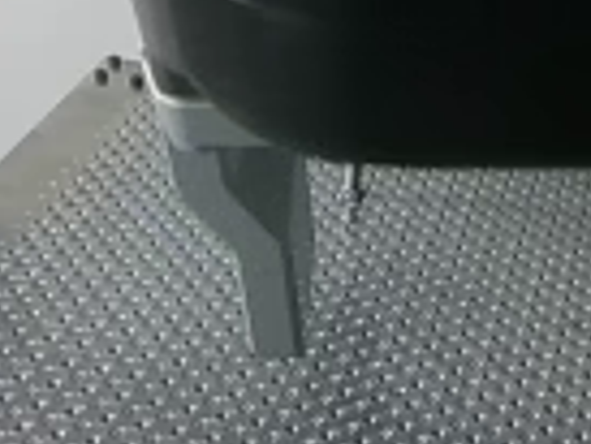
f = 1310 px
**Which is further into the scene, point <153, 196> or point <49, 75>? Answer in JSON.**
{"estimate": "point <49, 75>"}

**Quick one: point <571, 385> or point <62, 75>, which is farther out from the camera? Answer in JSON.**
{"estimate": "point <62, 75>"}

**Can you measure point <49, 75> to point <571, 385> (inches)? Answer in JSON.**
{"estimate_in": 43.3}

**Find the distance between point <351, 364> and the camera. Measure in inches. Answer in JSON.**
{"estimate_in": 30.8}

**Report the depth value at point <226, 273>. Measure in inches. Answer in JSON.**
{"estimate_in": 33.9}

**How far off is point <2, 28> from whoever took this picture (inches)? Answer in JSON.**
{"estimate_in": 67.0}

